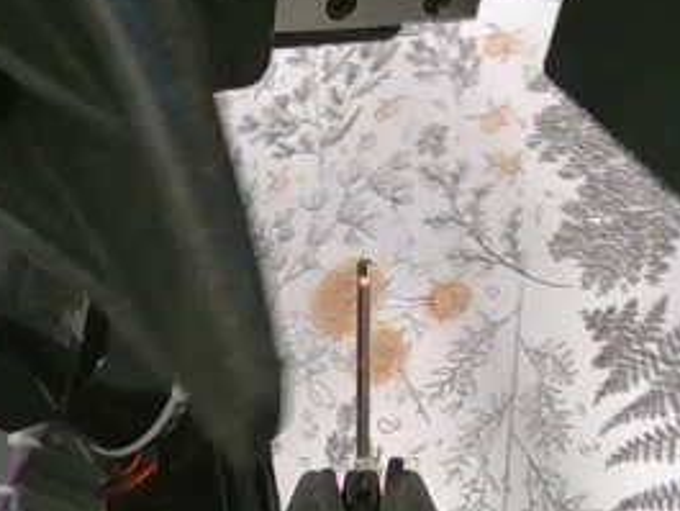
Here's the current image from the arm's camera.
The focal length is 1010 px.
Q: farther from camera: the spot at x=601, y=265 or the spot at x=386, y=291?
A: The spot at x=386, y=291 is the more distant one.
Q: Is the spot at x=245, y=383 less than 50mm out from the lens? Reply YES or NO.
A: NO
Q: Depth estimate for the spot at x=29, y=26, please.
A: The depth is 126mm.
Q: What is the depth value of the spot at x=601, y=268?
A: That's 389mm.
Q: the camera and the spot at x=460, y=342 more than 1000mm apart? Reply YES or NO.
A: NO
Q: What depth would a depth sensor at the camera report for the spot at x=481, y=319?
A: That's 411mm.
